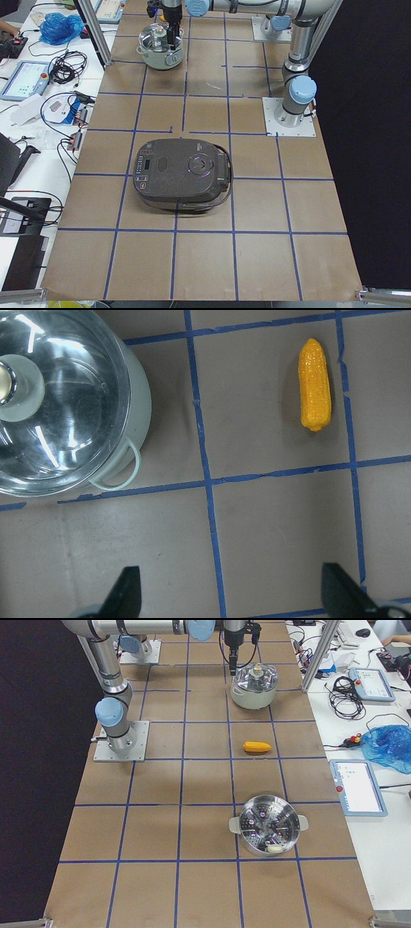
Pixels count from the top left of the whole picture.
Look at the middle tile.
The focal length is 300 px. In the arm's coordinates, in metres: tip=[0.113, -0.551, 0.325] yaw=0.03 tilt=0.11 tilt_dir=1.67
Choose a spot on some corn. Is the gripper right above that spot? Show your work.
Corn: at (314, 384)
Spot straight below the gripper: (216, 500)
Gap right in the image ~ 0.147 m
Gap up in the image ~ 0.173 m
Image right, in the arm's axes = (cos(yaw), sin(yaw)) = (cos(0.03), sin(0.03)) = (1.000, 0.030)
Image up, in the arm's axes = (-sin(yaw), cos(yaw)) = (-0.030, 1.000)
Move = gap right * image right + gap up * image up = 0.147 * (1.000, 0.030) + 0.173 * (-0.030, 1.000) = (0.142, 0.177) m
Target = tip + move = (0.113, -0.551) + (0.142, 0.177) = (0.255, -0.374) m
Distance to move = sqrt(0.142**2 + 0.177**2) = 0.227 m
Lined up (within 0.02 m)? 0.227 >= 0.02, so no
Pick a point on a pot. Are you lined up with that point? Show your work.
Pot: at (65, 407)
Spot straight below the gripper: (216, 500)
Gap right in the image ~ -0.188 m
Gap up in the image ~ 0.135 m
Image right, in the arm's axes = (cos(yaw), sin(yaw)) = (cos(0.03), sin(0.03)) = (1.000, 0.030)
Image up, in the arm's axes = (-sin(yaw), cos(yaw)) = (-0.030, 1.000)
Move = gap right * image right + gap up * image up = -0.188 * (1.000, 0.030) + 0.135 * (-0.030, 1.000) = (-0.192, 0.129) m
Target = tip + move = (0.113, -0.551) + (-0.192, 0.129) = (-0.079, -0.422) m
Distance to move = sqrt((-0.192)**2 + 0.129**2) = 0.231 m
Lined up (within 0.02 m)? 0.231 >= 0.02, so no
